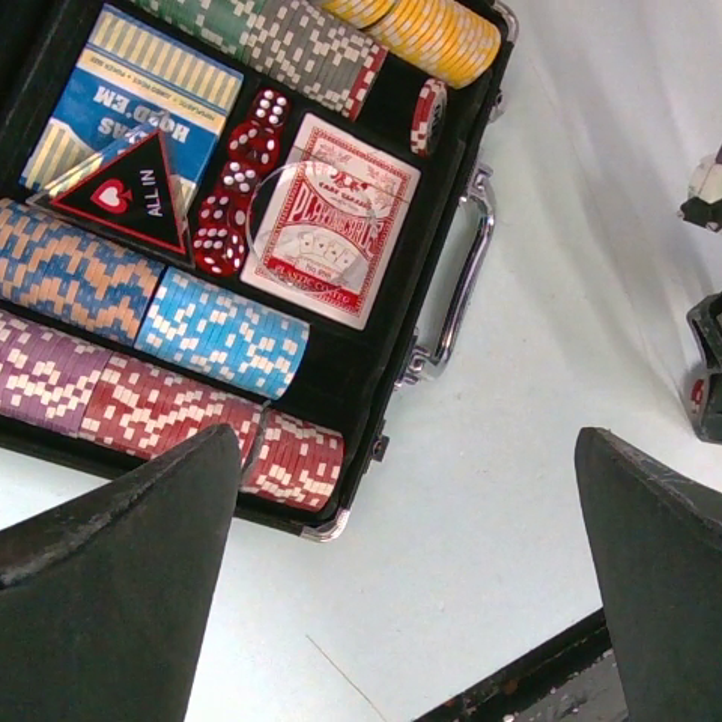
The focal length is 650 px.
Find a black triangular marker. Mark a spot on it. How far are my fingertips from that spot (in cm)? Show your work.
Where the fingertips would meet: at (400, 439), depth ≈ 14.9 cm
Black triangular marker: at (121, 199), depth ≈ 27.8 cm
Forward = object depth - fingertip depth = 27.8 - 14.9 = 12.9 cm
Right of the fingertips ≈ -12.3 cm
Down from the fingertips ≈ -8.8 cm
Distance = √(forward² + right² + down²) = √(12.9² + (-12.3)² + (-8.8)²) = 19.9 cm
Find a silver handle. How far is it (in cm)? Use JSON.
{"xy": [426, 364], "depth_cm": 34.5}
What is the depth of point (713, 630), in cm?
8.1
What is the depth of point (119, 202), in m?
0.278
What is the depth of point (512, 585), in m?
0.380
